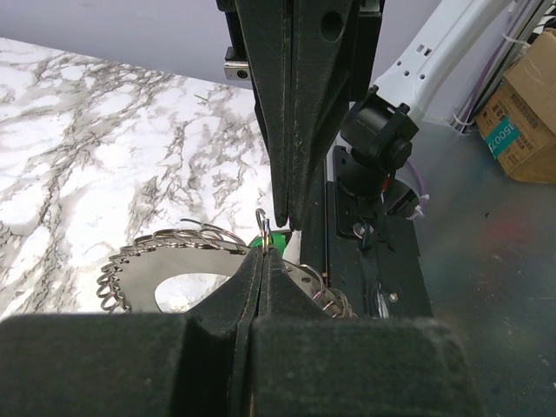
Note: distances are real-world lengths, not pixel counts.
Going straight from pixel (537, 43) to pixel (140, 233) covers 69.7 centimetres.
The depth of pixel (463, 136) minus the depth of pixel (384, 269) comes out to 27.1 centimetres.
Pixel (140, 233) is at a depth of 40.0 centimetres.
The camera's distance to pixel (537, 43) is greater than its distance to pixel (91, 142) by 7.8 centimetres.
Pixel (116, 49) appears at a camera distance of 69.0 centimetres.
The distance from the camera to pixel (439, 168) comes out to 60.6 centimetres.
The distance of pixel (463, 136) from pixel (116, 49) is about 73.6 centimetres.
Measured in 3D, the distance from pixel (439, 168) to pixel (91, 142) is 57.1 centimetres.
